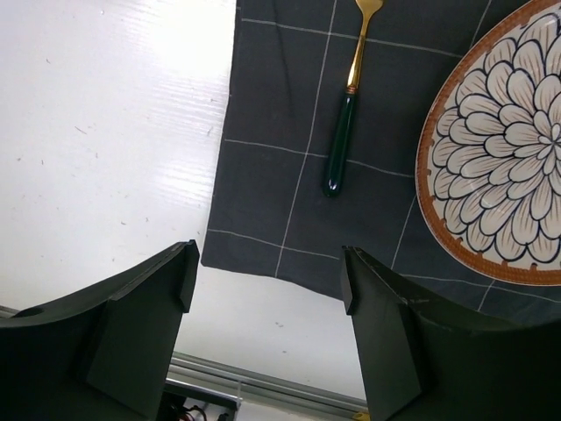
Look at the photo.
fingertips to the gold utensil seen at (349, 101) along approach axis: 145 mm.
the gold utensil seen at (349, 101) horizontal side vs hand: Right.
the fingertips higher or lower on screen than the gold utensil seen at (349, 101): Lower.
